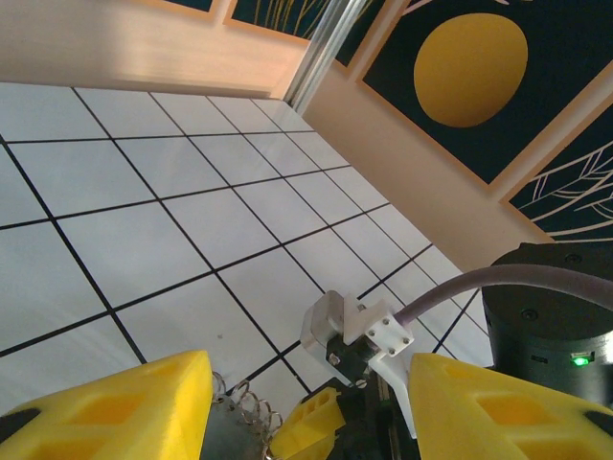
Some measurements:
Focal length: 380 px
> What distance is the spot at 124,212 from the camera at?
35.6 cm
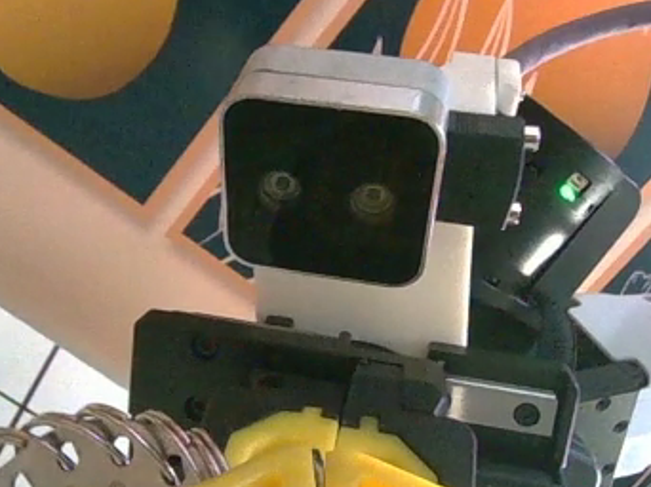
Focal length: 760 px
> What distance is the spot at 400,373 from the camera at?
16.0 cm
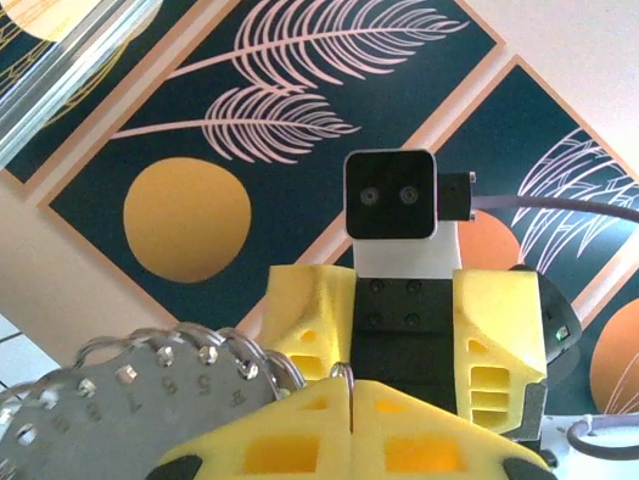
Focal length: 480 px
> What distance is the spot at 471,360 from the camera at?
13.7 cm
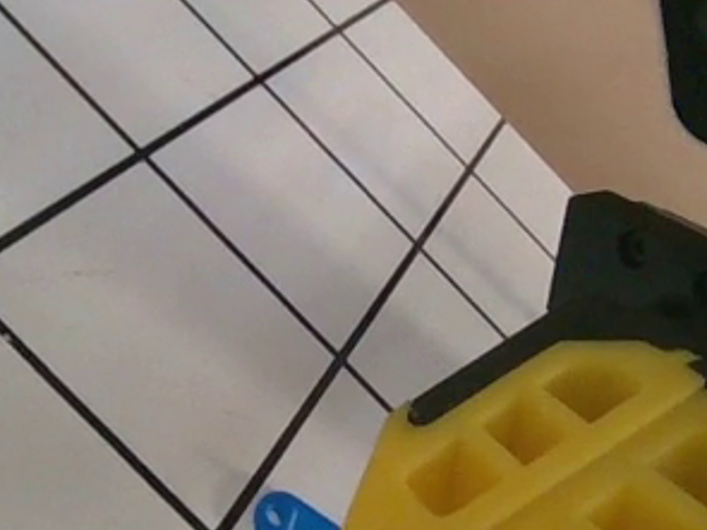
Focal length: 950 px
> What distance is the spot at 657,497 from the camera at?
11.5 cm
